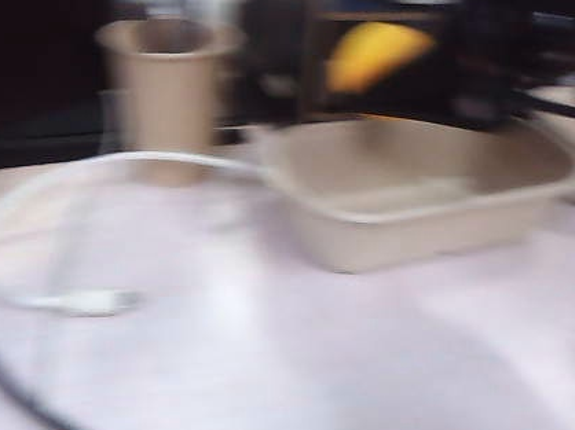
* **pixel x=290, y=30 depth (meters):** 0.422
* **pixel x=61, y=124 z distance from camera (meters):** 0.457
* **distance camera to pixel x=63, y=10 (meters):** 0.373
* **pixel x=259, y=366 camera distance (meters):** 0.286
* **sensor-to-pixel x=70, y=267 distance (meters):** 0.342
* **depth to pixel x=505, y=246 (meters):** 0.380
* **depth of pixel x=11, y=57 (meters):** 0.358
